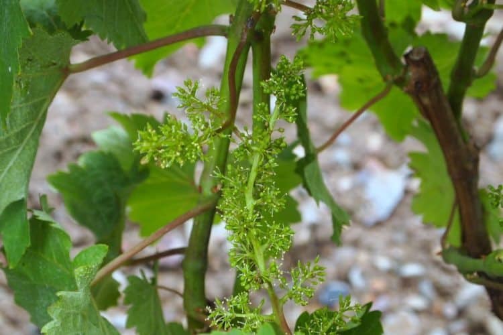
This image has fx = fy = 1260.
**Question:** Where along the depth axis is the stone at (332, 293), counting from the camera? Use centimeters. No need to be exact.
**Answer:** Around 126cm

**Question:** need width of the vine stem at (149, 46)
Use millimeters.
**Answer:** Around 3mm

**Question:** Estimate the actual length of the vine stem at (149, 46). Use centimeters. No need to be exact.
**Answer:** Around 8cm

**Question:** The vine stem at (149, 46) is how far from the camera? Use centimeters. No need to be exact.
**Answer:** Around 60cm

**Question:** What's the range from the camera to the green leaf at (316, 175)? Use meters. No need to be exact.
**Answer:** Around 0.65m

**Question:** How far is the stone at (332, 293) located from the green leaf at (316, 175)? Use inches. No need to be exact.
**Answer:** Around 25in

